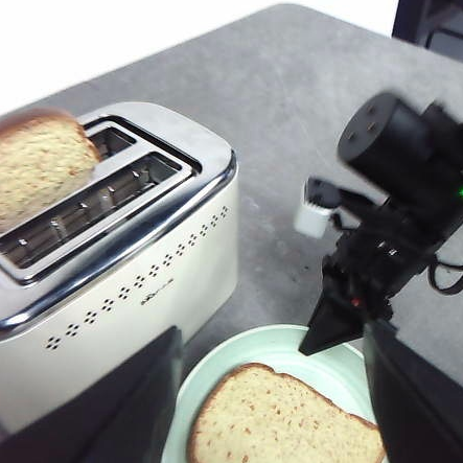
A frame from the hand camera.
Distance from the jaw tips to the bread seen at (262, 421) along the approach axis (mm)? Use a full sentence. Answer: Depth-wise, along the approach, the bread seen at (262, 421) lies in front of the fingers by 187 mm.
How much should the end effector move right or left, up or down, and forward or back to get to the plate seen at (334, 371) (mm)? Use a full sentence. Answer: The hand-frame displacement from the fingertips to the plate is 54 mm right, 206 mm down and 252 mm forward.
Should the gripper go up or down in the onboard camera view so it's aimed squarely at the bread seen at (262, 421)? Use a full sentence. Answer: In the camera picture, the vertical way to aim at the bread seen at (262, 421) is down.
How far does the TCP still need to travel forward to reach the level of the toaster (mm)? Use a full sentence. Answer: The along-axis distance from the fingertips to the toaster works out to 146 mm.
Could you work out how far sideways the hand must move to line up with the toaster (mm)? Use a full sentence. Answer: For the fingers to line up with the toaster, the hand should shift 137 mm left.
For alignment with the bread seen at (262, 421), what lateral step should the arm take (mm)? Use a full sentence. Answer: Laterally, the bread seen at (262, 421) lies away from the gripper tips by 10 mm left.
